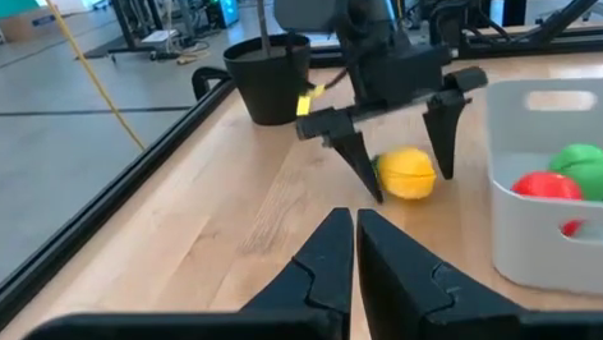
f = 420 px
1. Estimate how far from the lens the spot at (x=507, y=124) is.
41.5 cm
2. Estimate the distance from the camera to the spot at (x=36, y=136).
304.0 cm
3. Less than 100 cm between the lens and the spot at (x=183, y=160)? Write 1 for yes and 0 for no.
1
4. Along the optical axis, what's the offset from the spot at (x=449, y=239) to the spot at (x=136, y=150)?
226.0 cm
5. In this picture, how far from the camera is the spot at (x=30, y=24)?
570.2 cm
6. How much distance separates the camera from the spot at (x=156, y=217)?
42.6 cm
